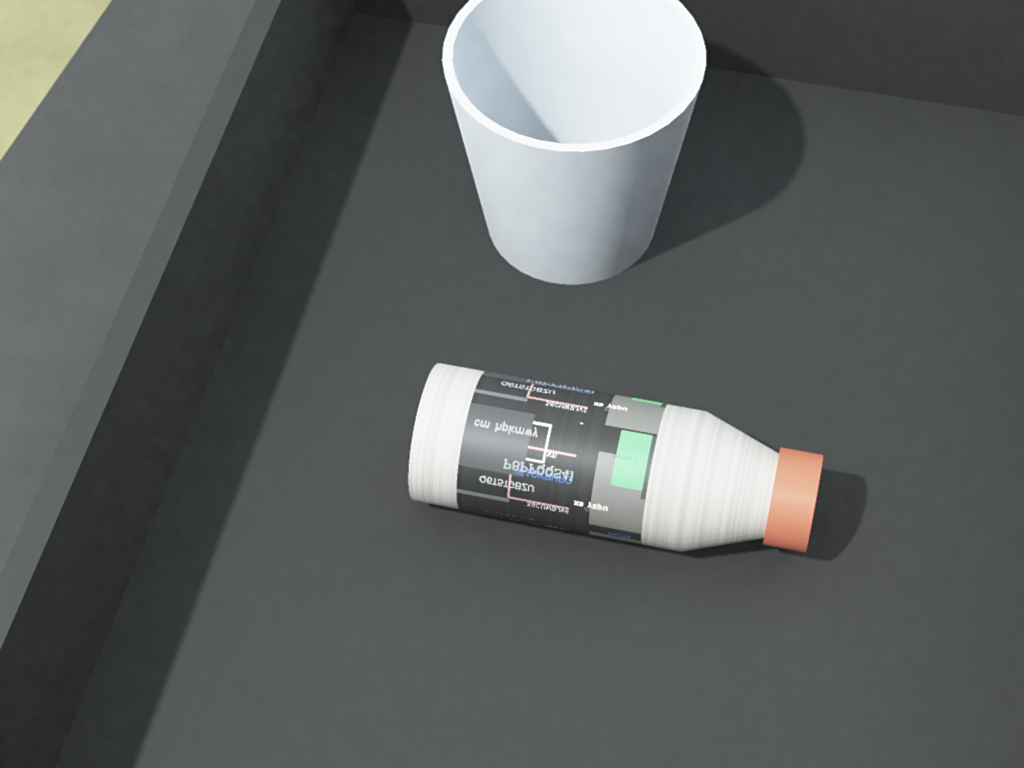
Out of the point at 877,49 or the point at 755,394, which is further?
the point at 877,49

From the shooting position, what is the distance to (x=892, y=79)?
2.411 ft

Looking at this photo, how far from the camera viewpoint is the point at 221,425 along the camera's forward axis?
65.8 centimetres

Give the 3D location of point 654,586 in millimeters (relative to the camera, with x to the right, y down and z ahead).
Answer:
(44, 62, 620)

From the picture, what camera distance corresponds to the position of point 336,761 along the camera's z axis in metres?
0.59

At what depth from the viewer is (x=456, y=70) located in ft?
2.13

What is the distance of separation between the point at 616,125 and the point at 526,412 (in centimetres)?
14.4

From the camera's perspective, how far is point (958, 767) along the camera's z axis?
583 mm

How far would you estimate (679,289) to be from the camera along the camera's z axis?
0.69 m

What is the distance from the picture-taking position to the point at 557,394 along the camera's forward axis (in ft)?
2.01

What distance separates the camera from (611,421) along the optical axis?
1.979ft

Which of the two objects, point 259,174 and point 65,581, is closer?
point 65,581

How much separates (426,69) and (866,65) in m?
0.16

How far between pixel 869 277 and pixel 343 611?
21.7 centimetres

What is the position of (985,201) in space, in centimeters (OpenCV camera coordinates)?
(16.7, -6.4, 71.0)

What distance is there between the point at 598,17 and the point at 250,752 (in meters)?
0.27

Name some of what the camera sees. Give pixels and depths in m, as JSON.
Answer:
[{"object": "bottle", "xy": [604, 464], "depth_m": 0.598}]

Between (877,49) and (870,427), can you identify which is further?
(877,49)
